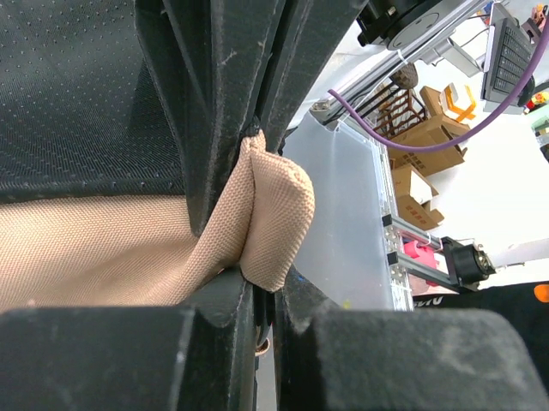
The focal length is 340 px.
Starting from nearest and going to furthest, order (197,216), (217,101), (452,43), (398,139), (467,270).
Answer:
(217,101)
(197,216)
(452,43)
(467,270)
(398,139)

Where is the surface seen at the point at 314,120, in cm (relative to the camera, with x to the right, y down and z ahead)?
(12.2, -23.1, 87.9)

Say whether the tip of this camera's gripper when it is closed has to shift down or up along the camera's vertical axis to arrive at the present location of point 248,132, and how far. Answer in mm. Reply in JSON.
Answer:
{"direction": "up", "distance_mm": 38}

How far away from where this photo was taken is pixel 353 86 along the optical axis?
81.9cm

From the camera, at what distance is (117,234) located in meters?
0.112

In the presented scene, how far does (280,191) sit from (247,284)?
0.036 metres

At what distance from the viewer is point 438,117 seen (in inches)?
86.16

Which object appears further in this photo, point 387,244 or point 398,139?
point 398,139

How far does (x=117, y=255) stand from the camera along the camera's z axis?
115mm

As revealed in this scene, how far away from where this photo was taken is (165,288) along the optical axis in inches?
4.19

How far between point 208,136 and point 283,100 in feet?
0.072

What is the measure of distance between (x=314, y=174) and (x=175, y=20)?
71.2cm

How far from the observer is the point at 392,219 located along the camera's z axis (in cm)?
88.2

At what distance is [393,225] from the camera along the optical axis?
0.881 metres

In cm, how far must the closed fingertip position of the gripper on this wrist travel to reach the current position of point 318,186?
64.5

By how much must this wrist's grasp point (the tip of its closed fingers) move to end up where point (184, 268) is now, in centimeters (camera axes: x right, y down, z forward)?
(-2.3, 0.0, -4.9)

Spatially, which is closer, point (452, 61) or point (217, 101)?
point (217, 101)

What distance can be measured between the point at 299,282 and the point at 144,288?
0.056 meters

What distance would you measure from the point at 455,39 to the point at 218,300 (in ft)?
2.954

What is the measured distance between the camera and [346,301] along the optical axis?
2.257ft

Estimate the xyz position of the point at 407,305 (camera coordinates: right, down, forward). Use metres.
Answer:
(0.340, 0.235, 0.811)

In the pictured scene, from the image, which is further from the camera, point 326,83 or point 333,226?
point 333,226

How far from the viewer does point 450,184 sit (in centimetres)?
221.1

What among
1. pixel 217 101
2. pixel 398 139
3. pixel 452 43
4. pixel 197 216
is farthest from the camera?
pixel 398 139

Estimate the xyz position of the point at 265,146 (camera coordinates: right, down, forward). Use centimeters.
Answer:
(-0.1, -1.6, 8.8)

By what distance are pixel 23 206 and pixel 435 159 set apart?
8.019ft

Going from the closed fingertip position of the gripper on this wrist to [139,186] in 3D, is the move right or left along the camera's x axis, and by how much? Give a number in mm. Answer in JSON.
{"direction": "left", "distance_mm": 43}
